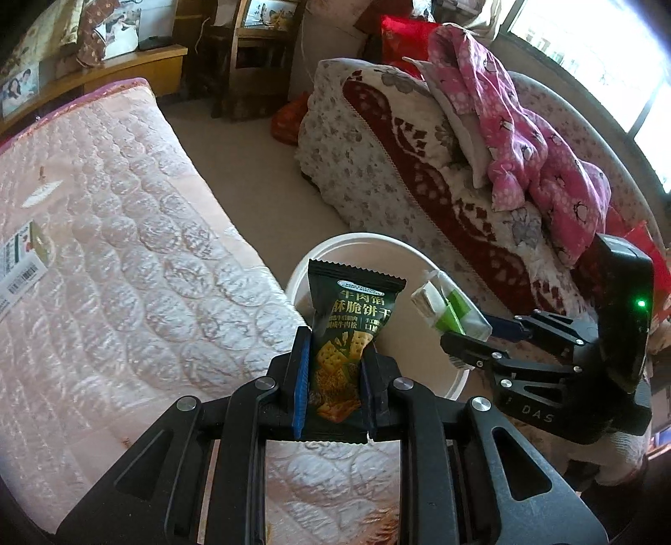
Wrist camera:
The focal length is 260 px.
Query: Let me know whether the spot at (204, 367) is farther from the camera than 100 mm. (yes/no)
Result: yes
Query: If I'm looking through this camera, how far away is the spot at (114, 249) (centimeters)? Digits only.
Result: 15.0
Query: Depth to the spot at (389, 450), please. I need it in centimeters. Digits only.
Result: 13.5
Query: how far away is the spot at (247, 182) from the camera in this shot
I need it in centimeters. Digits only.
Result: 88.1
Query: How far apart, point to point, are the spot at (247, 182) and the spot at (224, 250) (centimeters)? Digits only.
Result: 80.3
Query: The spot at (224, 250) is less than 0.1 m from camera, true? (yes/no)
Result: no
